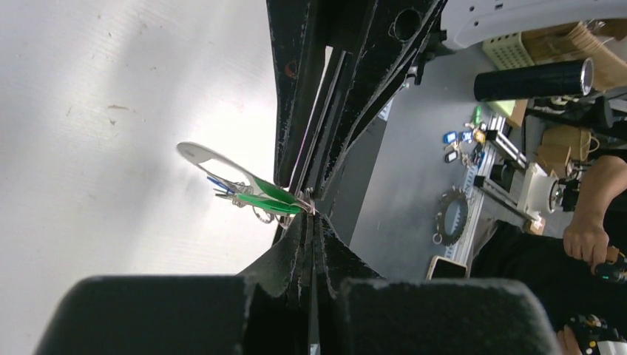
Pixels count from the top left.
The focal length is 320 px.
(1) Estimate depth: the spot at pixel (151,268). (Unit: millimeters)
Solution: About 365 millimeters.
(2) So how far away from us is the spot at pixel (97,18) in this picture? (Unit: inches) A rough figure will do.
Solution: Maybe 12 inches.
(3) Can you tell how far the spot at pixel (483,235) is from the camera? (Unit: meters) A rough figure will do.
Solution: Looks like 1.01 meters.
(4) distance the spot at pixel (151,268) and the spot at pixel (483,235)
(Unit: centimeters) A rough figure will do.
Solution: Approximately 97 centimeters.
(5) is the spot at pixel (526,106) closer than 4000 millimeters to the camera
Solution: Yes
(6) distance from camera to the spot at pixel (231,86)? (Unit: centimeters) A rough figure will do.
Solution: I'd say 40 centimeters.
